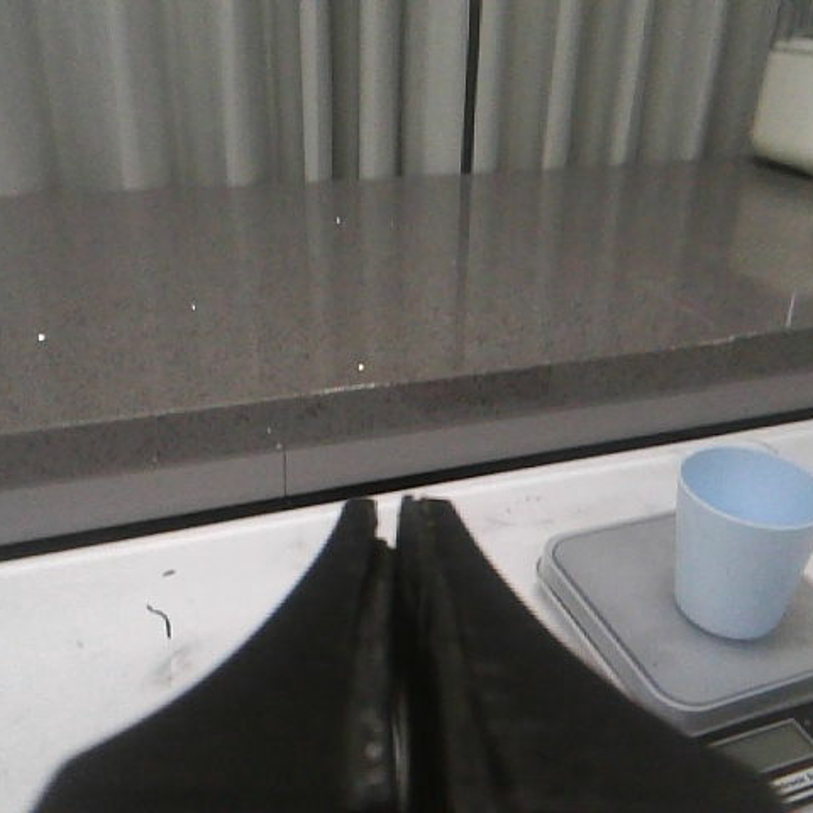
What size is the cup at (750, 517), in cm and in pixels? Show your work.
Actual size ≈ 10.2 cm
Opposite edges: (733, 636), (760, 450)
Size in the image = √((760 - 733)² + (636 - 450)²) = 188 px
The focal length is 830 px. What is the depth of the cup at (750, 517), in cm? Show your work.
Depth = focal length · actual size / size in the image = 830 · 10.2 / 188 = 45.0 cm
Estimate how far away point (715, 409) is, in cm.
72.6
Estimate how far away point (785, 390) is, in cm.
74.3
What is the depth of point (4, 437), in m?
0.533
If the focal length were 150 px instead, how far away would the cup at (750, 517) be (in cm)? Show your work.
Depth = focal length · actual size / size in the image = 150 · 10.2 / 188 = 8.1 cm
